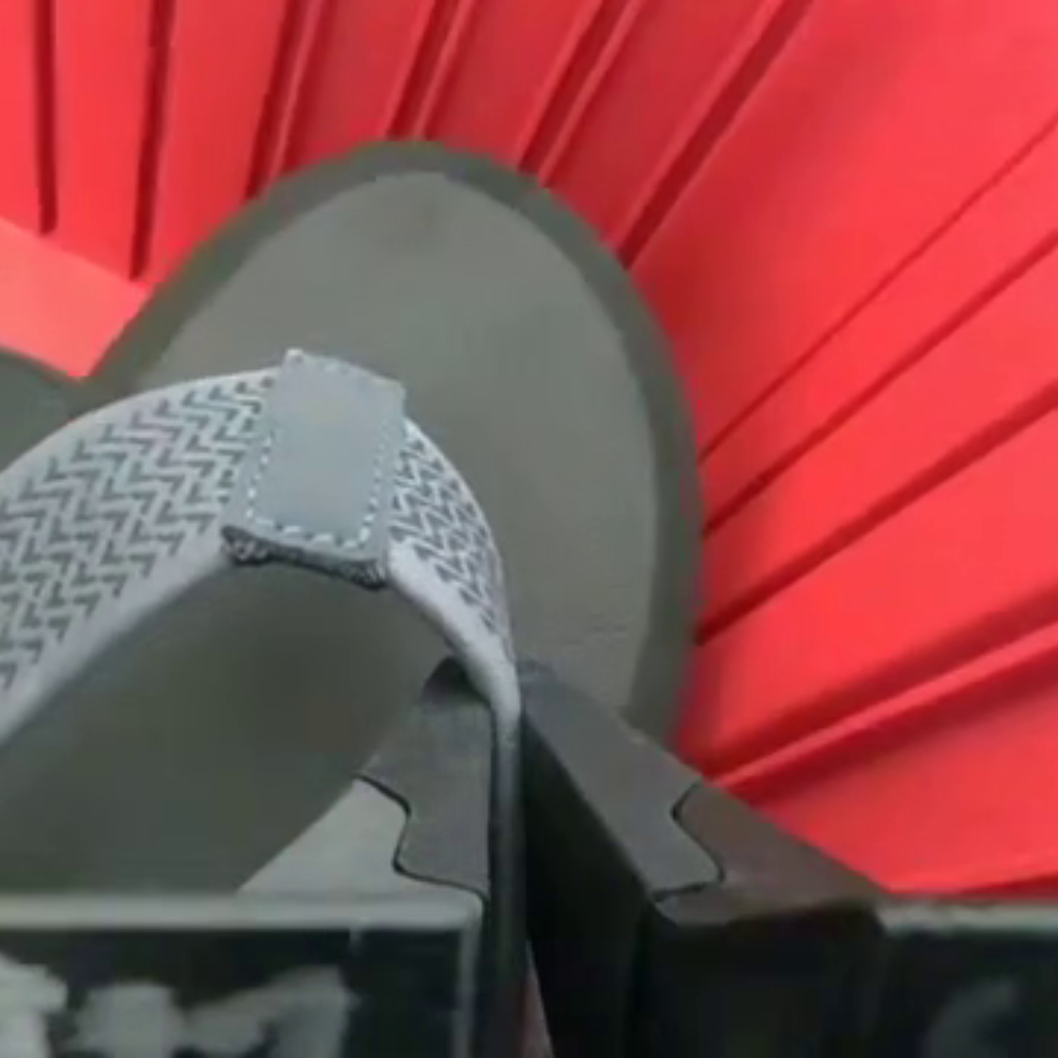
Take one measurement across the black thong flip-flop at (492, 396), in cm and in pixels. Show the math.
Actual size ≈ 10.2 cm
Edges: (222, 230), (697, 523)
Apparent size = √((697 − 222)² + (523 − 230)²) = 558 px
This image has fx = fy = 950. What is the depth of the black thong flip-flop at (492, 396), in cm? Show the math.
Depth = focal length × actual size / apparent size = 950 × 10.2 / 558 = 17.4 cm
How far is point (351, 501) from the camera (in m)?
0.100
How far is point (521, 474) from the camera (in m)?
0.166
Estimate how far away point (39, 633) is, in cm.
9.7
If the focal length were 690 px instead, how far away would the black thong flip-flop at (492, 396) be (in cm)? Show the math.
Depth = focal length × actual size / apparent size = 690 × 10.2 / 558 = 12.6 cm
